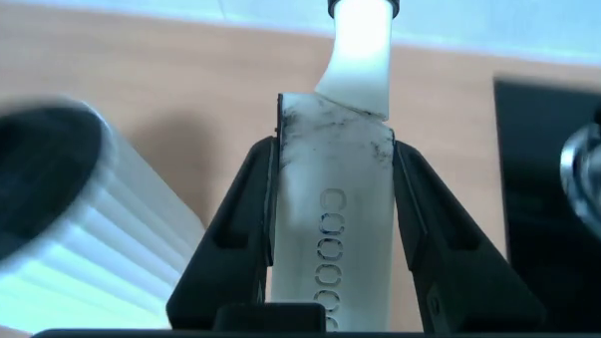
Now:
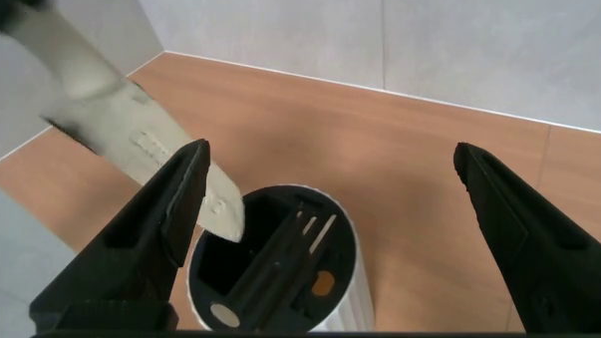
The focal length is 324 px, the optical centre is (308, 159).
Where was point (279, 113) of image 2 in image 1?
[107, 63]
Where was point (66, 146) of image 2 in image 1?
out of view
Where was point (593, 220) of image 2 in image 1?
[407, 127]
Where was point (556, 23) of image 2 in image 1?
out of view
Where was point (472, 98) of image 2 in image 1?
[307, 27]
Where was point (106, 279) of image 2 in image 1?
on the gripper
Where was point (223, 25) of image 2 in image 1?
out of view
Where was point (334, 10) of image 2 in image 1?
out of view
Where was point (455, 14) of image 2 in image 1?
out of view
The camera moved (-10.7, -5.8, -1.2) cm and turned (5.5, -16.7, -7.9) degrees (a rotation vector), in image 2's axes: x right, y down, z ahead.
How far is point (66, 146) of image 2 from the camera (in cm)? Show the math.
Same point in image 1: out of view, so can't triangulate
Depth by eye: about 87.8 cm
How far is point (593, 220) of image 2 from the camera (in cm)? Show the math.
Same point in image 1: (407, 127)
Lens distortion: too large to triangulate
Depth by eye: about 43.1 cm
